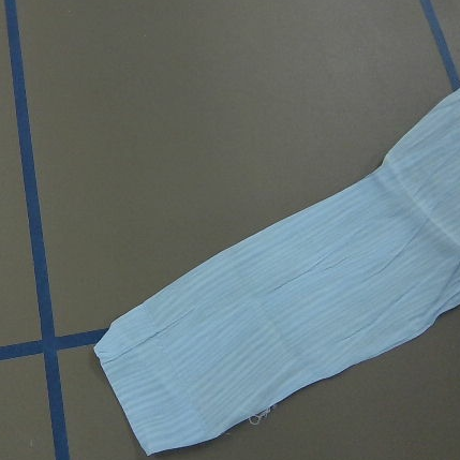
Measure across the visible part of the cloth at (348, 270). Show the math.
Physical span: about 13.2 cm
Endpoints: (305, 210), (400, 344)
Apparent span = sqrt((400 - 305)^2 + (344 - 210)^2) = 164 px
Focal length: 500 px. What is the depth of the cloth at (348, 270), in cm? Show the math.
Distance from the camera = focal length * physical span / apparent span = 500 * 13.2 / 164 = 40.2 cm
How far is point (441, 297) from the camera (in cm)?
41.2
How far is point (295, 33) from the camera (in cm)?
47.3
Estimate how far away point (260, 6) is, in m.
0.48
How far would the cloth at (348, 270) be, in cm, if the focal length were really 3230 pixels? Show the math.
Distance from the camera = focal length * physical span / apparent span = 3230 * 13.2 / 164 = 260.0 cm
